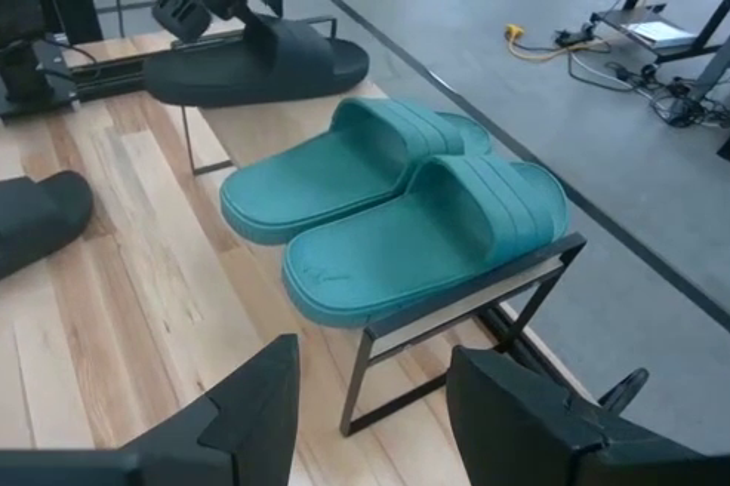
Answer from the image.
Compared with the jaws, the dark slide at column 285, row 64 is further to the left in the image.
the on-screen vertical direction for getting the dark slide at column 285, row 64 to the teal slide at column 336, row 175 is down
